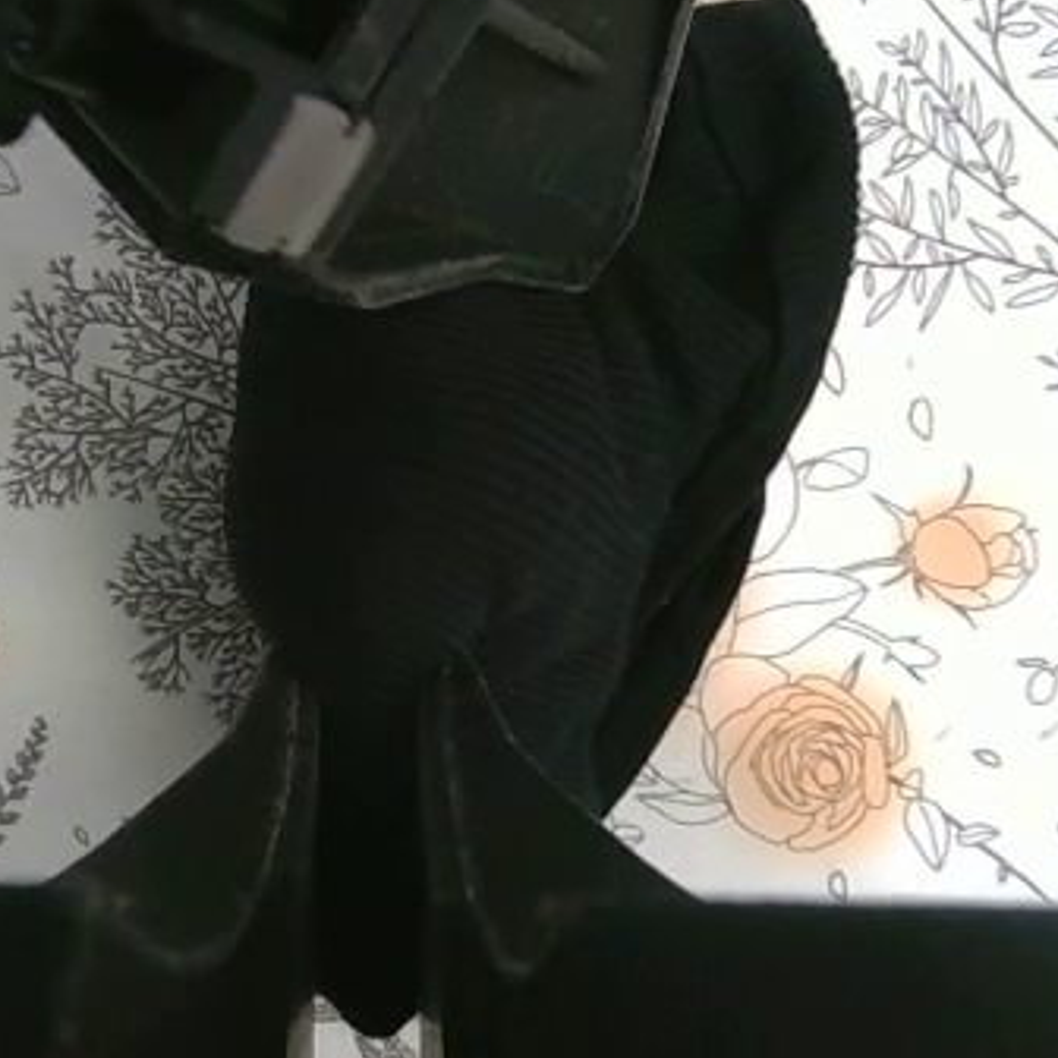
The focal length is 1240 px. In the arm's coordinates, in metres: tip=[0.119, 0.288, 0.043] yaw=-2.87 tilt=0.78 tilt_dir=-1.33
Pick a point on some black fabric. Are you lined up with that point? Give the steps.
Black fabric: at (495, 473)
Spot straight below the gripper: (377, 676)
Offset right in the picture ≈ 0.012 m
Offset up in the picture ≈ 0.025 m
Picture right, in the arm's axes = (cos(yaw), sin(yaw)) = (cos(-2.87), sin(-2.87)) = (-0.963, -0.268)
Picture up, in the arm's axes = (-sin(yaw), cos(yaw)) = (0.268, -0.963)
Move = offset right × picture right + offset up × picture up = 0.012 × (-0.963, -0.268) + 0.025 × (0.268, -0.963) = (-0.005, -0.027) m
Target = tip + move = (0.119, 0.288) + (-0.005, -0.027) = (0.114, 0.261) m
Distance to move = √((-0.005)² + (-0.027)²) = 0.027 m
Lined up (within 0.02 m)? 0.027 ≥ 0.02, so no
